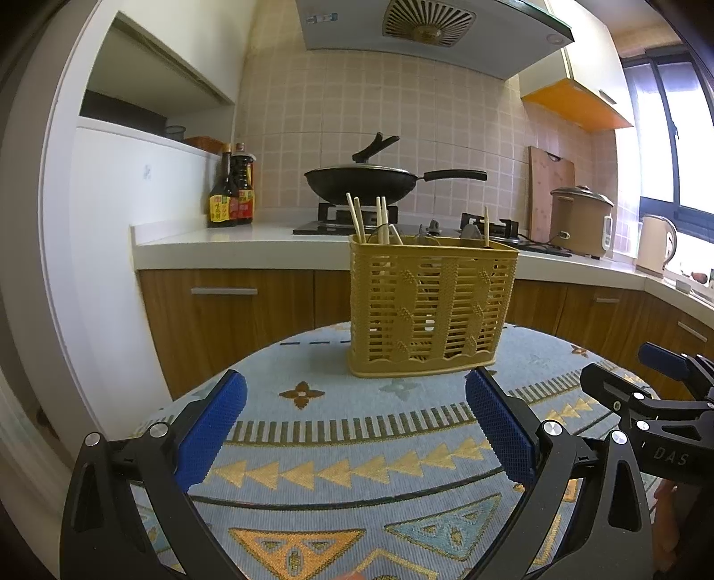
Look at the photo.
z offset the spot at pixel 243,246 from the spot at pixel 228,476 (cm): 28.5
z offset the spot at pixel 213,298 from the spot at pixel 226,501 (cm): 34.5
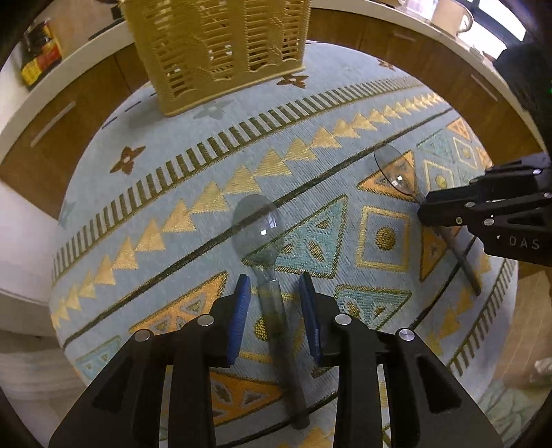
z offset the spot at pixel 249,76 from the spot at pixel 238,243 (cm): 5.0
